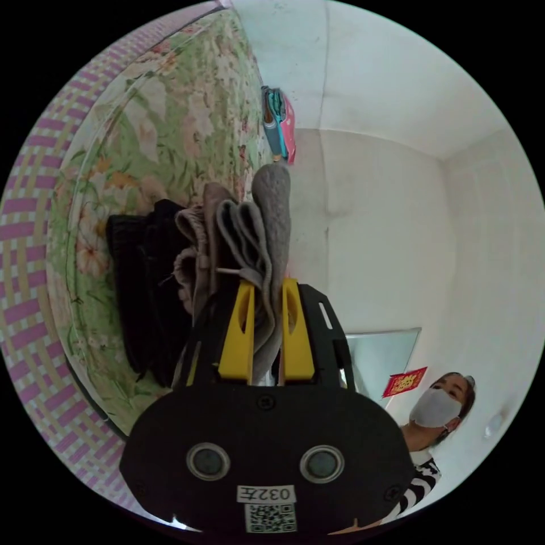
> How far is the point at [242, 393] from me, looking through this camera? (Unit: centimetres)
5 cm.
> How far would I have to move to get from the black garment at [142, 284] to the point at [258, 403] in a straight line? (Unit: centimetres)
15 cm.
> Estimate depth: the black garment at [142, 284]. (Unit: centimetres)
12 cm.
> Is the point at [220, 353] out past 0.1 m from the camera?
No.
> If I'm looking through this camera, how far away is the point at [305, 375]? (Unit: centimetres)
6 cm.
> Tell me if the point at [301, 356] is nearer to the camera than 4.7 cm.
No.
